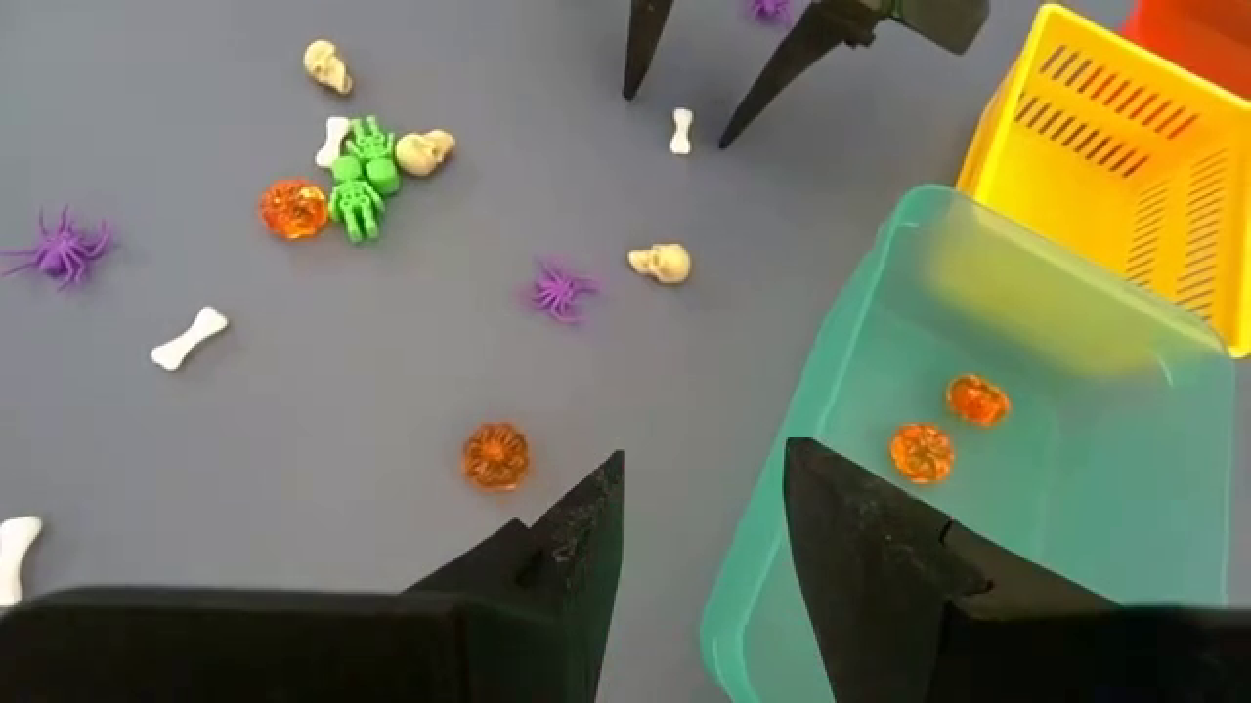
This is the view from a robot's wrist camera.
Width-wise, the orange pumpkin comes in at 2.2 centimetres.
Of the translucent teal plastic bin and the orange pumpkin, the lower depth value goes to the orange pumpkin.
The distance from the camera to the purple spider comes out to 25.1 centimetres.
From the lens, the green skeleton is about 24.5 centimetres away.
